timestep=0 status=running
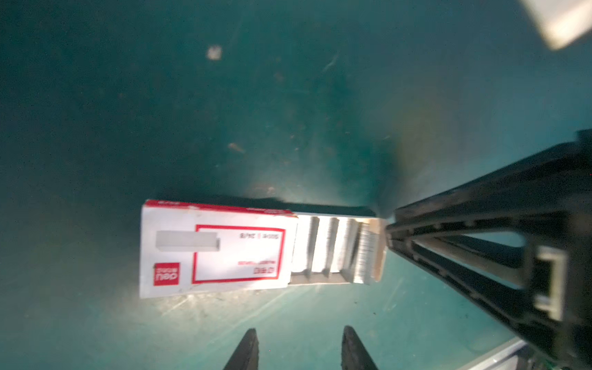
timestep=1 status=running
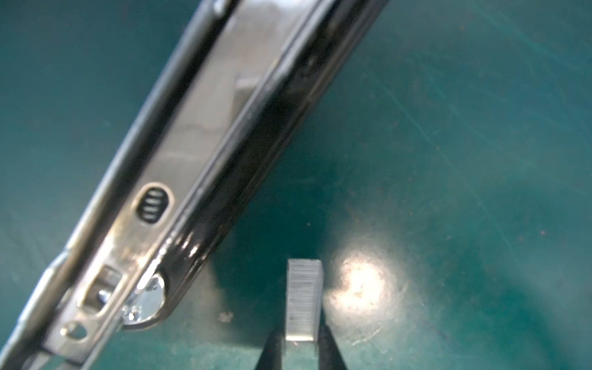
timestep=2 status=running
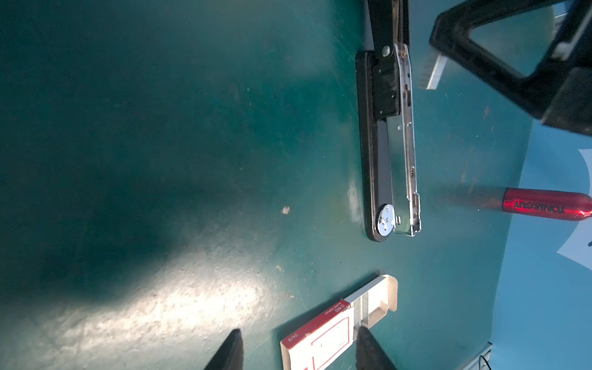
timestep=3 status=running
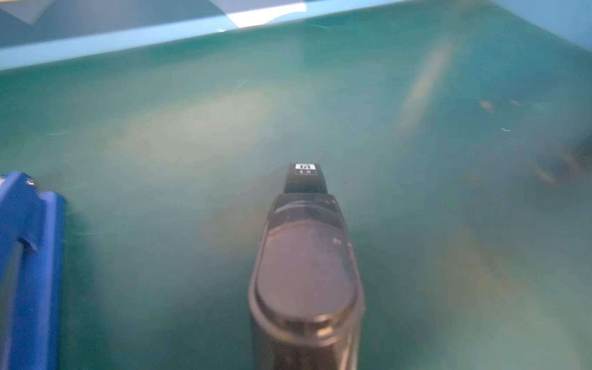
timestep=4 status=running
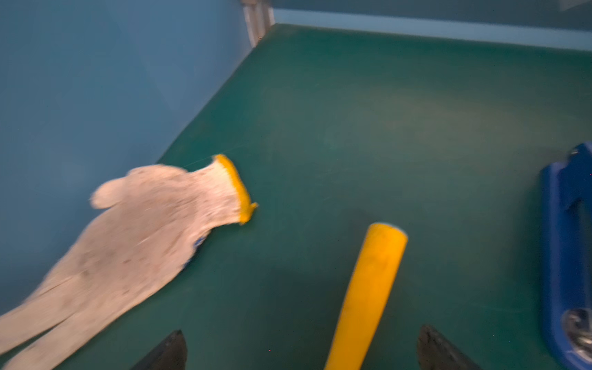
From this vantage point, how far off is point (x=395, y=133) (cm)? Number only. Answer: 24.3
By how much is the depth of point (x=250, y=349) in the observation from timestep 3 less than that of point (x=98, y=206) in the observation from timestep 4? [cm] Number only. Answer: 7.6
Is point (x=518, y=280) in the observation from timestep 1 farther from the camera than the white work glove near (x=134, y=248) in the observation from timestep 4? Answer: No
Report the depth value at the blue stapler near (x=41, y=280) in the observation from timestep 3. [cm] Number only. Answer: 14.2
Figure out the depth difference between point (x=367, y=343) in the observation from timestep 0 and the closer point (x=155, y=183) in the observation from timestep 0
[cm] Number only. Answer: 6.2
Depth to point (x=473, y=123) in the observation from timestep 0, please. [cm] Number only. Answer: 16.2
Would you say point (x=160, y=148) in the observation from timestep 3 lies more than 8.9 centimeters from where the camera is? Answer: Yes
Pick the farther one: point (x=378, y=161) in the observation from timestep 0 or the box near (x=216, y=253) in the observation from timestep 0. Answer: point (x=378, y=161) in the observation from timestep 0
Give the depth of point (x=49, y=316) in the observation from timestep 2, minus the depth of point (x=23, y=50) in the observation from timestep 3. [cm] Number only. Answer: -17.0
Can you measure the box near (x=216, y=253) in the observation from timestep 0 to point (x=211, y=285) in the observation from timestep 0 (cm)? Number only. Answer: 1.5
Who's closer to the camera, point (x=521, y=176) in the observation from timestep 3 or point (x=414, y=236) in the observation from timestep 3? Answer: point (x=414, y=236) in the observation from timestep 3
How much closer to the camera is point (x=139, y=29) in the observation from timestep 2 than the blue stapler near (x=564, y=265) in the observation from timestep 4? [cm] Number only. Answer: 4.4
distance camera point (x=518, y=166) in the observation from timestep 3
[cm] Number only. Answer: 22.8
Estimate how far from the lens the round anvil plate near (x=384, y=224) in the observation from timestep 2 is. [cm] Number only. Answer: 21.0
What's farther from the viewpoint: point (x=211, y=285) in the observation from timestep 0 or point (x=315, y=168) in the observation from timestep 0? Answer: point (x=315, y=168) in the observation from timestep 0
